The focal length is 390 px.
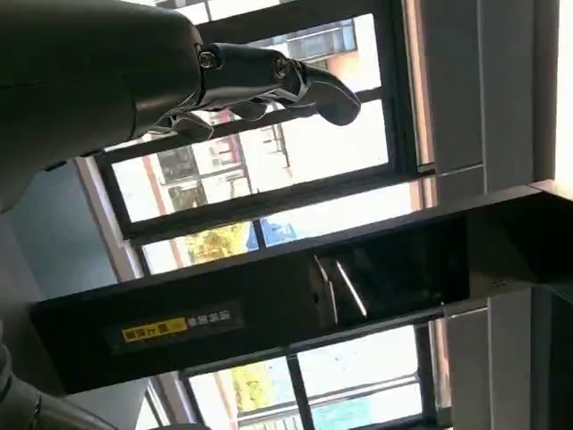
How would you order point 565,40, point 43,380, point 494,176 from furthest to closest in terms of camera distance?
point 494,176, point 565,40, point 43,380

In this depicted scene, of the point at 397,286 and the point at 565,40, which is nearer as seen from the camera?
the point at 397,286

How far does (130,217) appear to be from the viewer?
2130mm

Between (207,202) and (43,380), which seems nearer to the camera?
(43,380)

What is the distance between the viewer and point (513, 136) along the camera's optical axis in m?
1.830

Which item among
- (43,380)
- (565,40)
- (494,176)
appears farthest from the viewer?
(494,176)

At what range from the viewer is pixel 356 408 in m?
2.561

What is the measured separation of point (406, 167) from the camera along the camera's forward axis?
213.3cm

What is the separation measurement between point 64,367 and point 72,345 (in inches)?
1.47

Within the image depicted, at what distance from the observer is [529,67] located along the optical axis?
1.748 m

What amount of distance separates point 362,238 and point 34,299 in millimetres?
425

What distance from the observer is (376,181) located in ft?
7.001

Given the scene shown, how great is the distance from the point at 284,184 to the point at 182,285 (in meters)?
1.714

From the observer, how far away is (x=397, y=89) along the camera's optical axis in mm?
1989

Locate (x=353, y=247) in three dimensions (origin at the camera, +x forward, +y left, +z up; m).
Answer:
(0.467, -0.078, -0.039)

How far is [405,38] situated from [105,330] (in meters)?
1.934

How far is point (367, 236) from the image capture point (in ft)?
1.526

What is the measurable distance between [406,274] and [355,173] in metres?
1.719

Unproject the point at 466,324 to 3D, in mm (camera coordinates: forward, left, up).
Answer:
(2260, -1017, -626)

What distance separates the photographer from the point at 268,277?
1.528 ft

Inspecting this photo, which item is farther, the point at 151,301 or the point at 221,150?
the point at 221,150

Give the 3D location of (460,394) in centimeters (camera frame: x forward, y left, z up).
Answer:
(240.7, -105.5, -109.5)

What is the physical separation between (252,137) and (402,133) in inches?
31.09
